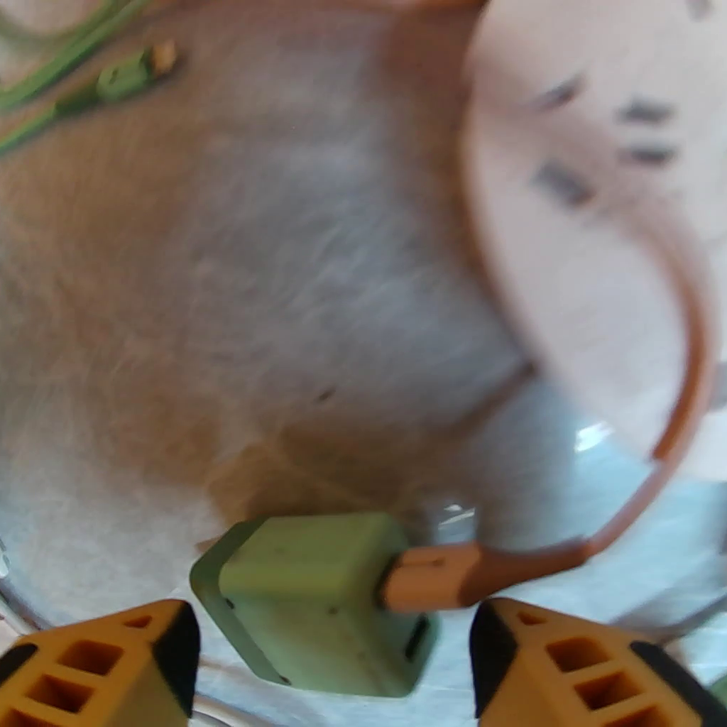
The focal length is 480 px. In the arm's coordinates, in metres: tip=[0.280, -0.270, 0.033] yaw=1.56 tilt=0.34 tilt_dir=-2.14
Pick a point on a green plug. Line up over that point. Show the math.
Green plug: pixel (311, 603)
Spot straight below the gripper: (295, 599)
Error right in the image: about 0.006 m
Error up in the image: about 0.009 m
Image right, in the arm's axes = (cos(yaw), sin(yaw)) = (cos(1.56), sin(1.56)) = (0.011, 1.000)
Image up, in the arm's axes = (-sin(yaw), cos(yaw)) = (-1.000, 0.011)
Move = error right * image right + error up * image up = 0.006 * (0.011, 1.000) + 0.009 * (-1.000, 0.011) = (-0.009, 0.006) m
Target = tip + move = (0.280, -0.270) + (-0.009, 0.006) = (0.271, -0.264) m
Distance to move = sqrt((-0.009)^2 + 0.006^2) = 0.011 m
Already lined up (within 0.02 m)? 0.011 < 0.02, so yes
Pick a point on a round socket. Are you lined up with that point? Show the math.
Round socket: pixel (615, 213)
Spot straight below the gripper: (295, 599)
Error right in the image: about 0.047 m
Error up in the image: about 0.078 m
Image right, in the arm's axes = (cos(yaw), sin(yaw)) = (cos(1.56), sin(1.56)) = (0.011, 1.000)
Image up, in the arm's axes = (-sin(yaw), cos(yaw)) = (-1.000, 0.011)
Move = error right * image right + error up * image up = 0.047 * (0.011, 1.000) + 0.078 * (-1.000, 0.011) = (-0.077, 0.048) m
Target = tip + move = (0.280, -0.270) + (-0.077, 0.048) = (0.203, -0.222) m
Distance to move = sqrt((-0.077)^2 + 0.048^2) = 0.091 m
Lined up (within 0.02 m)? 0.091 >= 0.02, so no
